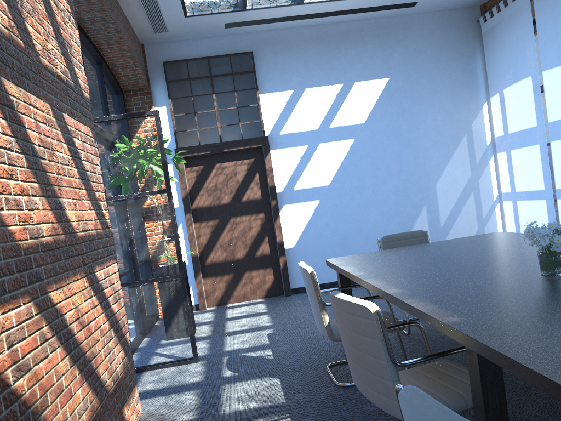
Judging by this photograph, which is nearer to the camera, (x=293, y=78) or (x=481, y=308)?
(x=481, y=308)

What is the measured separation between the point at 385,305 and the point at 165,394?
9.78 ft

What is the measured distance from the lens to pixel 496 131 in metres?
7.52

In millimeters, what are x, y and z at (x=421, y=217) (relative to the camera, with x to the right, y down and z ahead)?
(2209, -188, 7630)

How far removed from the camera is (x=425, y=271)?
3.32 meters

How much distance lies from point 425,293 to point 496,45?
5997 mm

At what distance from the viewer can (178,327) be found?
4731mm

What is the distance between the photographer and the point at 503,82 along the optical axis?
23.4 feet

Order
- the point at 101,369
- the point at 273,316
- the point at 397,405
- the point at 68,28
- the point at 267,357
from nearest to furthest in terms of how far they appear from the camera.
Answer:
the point at 397,405 < the point at 101,369 < the point at 68,28 < the point at 267,357 < the point at 273,316

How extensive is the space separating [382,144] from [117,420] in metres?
5.75

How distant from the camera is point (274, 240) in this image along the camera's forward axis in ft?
24.5

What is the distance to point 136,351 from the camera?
15.4 ft

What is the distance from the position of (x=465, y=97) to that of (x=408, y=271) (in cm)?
523

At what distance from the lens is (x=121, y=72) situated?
6572 millimetres

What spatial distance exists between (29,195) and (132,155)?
2.46 metres

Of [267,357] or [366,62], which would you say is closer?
[267,357]

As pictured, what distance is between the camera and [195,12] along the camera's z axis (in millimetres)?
6285

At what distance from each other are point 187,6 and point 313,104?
2.31 metres

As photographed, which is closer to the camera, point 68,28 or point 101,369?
point 101,369

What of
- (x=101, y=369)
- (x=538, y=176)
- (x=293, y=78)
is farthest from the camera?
(x=293, y=78)

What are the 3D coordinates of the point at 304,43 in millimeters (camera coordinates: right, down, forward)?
(369, -2826, 7346)

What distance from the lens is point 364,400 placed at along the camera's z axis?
3305mm

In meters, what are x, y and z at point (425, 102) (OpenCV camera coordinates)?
(2.26, -1.99, 7.56)
